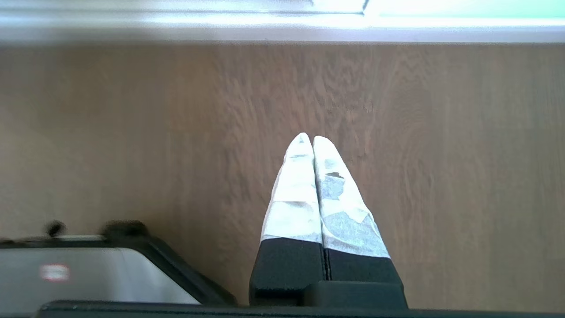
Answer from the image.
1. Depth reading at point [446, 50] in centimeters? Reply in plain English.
Maybe 70.7 cm.
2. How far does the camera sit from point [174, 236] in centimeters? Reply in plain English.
Approximately 67.7 cm.
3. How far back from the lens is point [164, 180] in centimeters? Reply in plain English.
Point [164, 180] sits about 68.3 cm away.
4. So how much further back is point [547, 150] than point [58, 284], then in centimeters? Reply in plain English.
About 28.8 cm further away.
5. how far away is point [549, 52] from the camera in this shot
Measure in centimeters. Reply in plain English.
The camera is 71.5 cm from point [549, 52].
